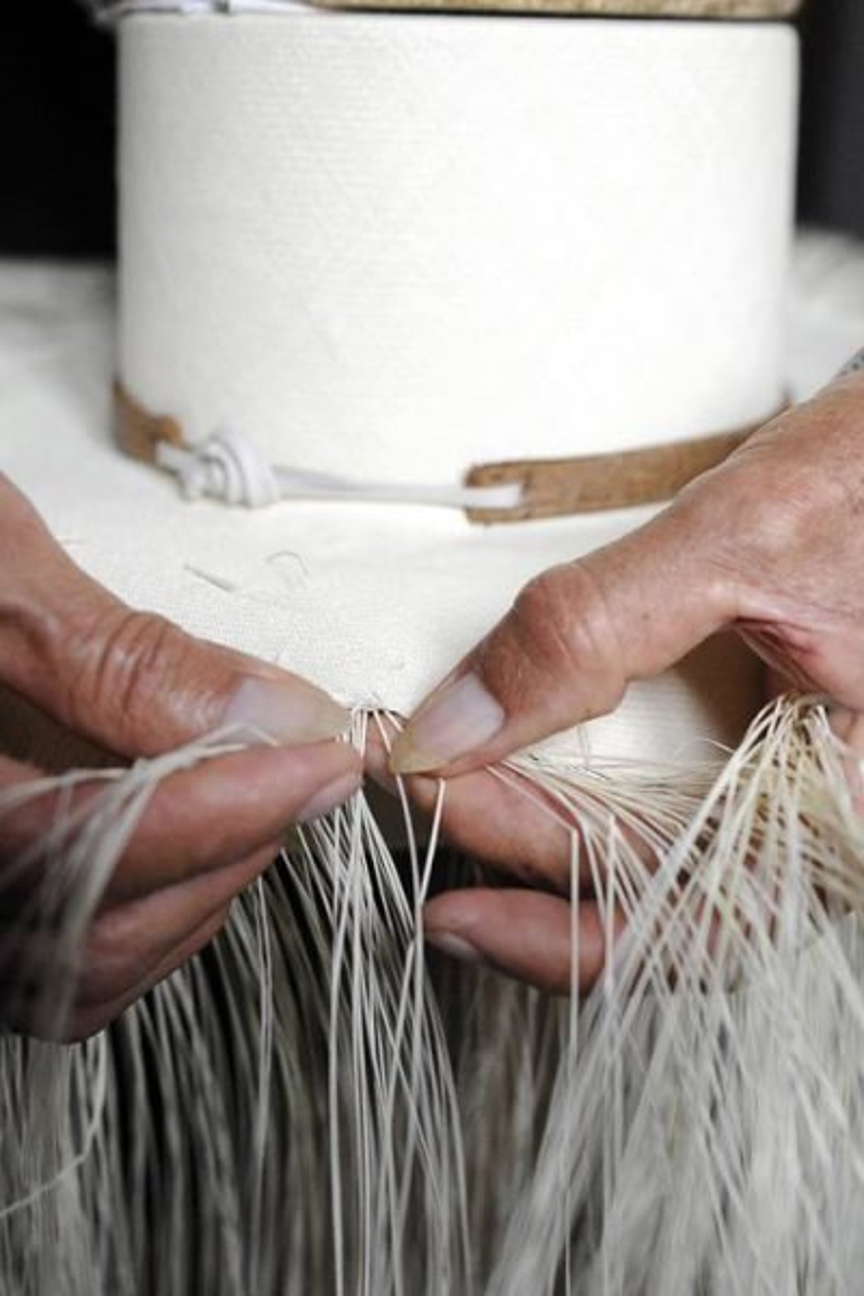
[request] Along the viewing direction, how far away is the white cord seen at (273, 484) (m)? No need to be exact.
[reply] 0.65 m
[request] Can you tell how far point (504, 1094) is from the camera (m)? No need to be exact.
[reply] 0.71 m
[request] Calculate the distance from point (588, 372) to the white cord seen at (273, 484). Answer in m. No need to be exact.
[reply] 0.09 m
[request] Roughly how far is point (504, 1094) from point (301, 474) in the actual scene (m)? No need to be exact.
[reply] 0.19 m
[request] depth of point (301, 474)
Answer in m. No need to be exact.
[reply] 0.65 m
[request] Depth estimate for point (420, 407), please. Answer in m. No need to be exact.
[reply] 0.63 m
[request] Point (588, 372) is how far from the camera (m)? No need to be exact.
[reply] 0.63 m
